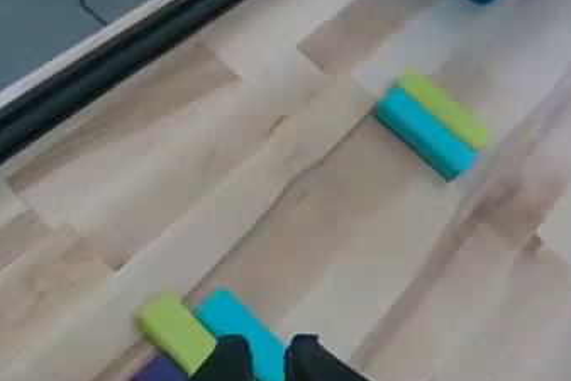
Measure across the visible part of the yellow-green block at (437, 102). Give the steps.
Physical span: about 7.7 cm
Edge pixels: (405, 75), (487, 143)
Apparent span = sqrt((487 - 405)^2 + (143 - 75)^2) = 107 px
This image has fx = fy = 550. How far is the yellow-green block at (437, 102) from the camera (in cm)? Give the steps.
Depth = focal length * physical span / apparent span = 550 * 7.7 / 107 = 39.6 cm
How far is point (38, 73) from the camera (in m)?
0.344
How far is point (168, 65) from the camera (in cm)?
37.9
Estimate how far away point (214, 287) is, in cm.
32.7
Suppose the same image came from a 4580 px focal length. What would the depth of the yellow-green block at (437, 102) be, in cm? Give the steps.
Depth = focal length * physical span / apparent span = 4580 * 7.7 / 107 = 329.6 cm
